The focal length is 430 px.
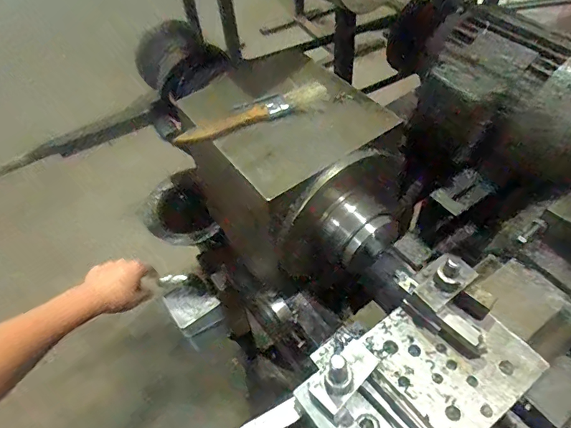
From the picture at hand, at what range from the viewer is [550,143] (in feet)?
1.708

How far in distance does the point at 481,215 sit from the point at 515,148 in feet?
0.325

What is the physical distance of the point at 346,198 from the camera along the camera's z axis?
39.8 cm

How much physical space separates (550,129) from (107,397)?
1.280 meters

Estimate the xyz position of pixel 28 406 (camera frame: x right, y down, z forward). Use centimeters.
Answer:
(-70.6, 52.9, 116.7)

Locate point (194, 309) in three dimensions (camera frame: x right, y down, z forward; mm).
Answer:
(-151, 158, 705)

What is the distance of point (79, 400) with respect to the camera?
1.220 metres

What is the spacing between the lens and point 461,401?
13.32 inches

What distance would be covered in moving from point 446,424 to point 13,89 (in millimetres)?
520

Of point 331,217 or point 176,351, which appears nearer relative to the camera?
point 331,217

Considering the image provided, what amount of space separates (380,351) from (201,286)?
0.404 meters

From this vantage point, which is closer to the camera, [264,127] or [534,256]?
[264,127]

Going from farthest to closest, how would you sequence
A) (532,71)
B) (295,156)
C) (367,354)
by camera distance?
(532,71), (295,156), (367,354)

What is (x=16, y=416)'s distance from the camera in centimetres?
115.3

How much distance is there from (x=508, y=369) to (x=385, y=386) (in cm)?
11.1

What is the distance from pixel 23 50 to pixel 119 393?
1.117m

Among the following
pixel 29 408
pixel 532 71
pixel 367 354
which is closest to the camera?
pixel 367 354

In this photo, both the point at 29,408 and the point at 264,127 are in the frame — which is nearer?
the point at 264,127

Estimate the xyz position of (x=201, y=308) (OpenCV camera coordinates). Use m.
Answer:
(-0.140, 0.157, 0.706)

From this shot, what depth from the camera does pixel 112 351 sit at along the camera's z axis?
1.248 meters

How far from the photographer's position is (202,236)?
0.674 metres

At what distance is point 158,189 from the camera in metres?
0.740

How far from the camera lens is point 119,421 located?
1.237 m
